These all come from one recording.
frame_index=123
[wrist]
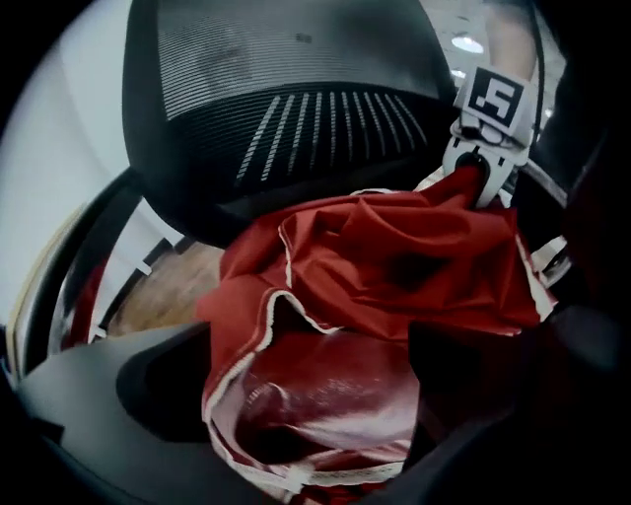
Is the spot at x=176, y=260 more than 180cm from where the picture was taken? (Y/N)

N

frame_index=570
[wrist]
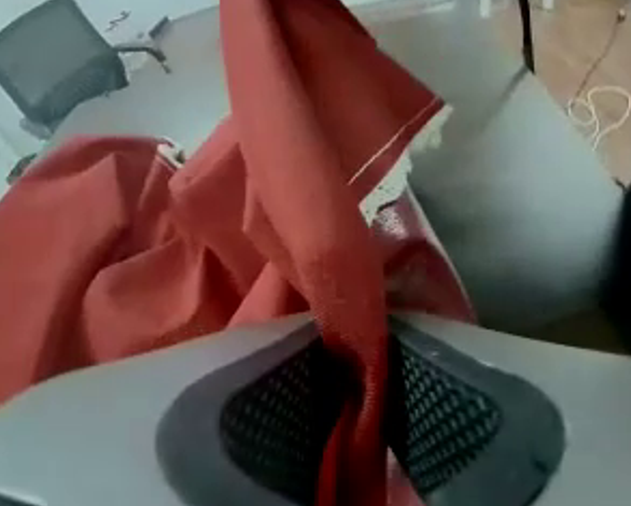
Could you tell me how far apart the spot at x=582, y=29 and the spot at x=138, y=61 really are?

They're about 393.3cm apart.

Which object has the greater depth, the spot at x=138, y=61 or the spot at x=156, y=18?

The spot at x=156, y=18 is the more distant one.

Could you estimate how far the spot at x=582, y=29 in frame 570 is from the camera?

I'd estimate 133.8cm.

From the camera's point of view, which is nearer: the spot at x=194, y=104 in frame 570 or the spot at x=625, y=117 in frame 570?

Looks like the spot at x=194, y=104 in frame 570.

